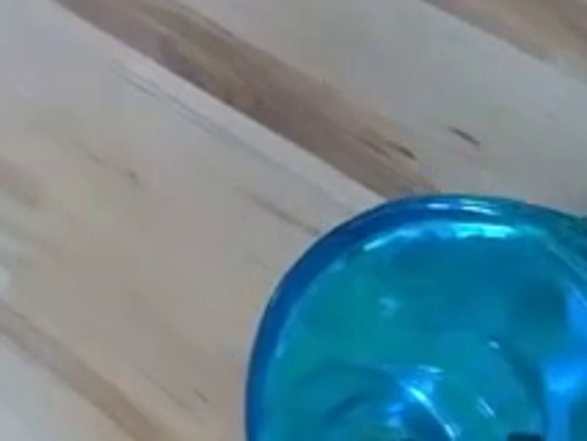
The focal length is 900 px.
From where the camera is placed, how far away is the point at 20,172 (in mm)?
273

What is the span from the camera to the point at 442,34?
0.671ft

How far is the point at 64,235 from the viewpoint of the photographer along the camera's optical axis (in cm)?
26.6

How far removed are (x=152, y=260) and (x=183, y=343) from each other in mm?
24

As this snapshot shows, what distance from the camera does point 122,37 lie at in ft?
0.822

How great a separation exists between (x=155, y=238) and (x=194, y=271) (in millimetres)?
15

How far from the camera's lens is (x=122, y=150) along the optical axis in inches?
9.96

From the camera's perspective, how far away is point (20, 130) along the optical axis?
271mm

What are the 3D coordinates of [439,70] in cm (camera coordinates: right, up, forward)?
(3.4, 3.4, 20.5)

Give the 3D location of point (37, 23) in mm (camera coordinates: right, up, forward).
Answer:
(-71, 54, 265)

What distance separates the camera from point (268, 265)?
23.2 centimetres

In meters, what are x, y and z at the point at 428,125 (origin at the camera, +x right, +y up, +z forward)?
(0.032, 0.021, 0.207)

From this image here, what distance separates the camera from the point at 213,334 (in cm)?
24.2

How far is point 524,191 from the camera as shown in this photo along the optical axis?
0.644ft

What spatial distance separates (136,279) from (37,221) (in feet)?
0.127
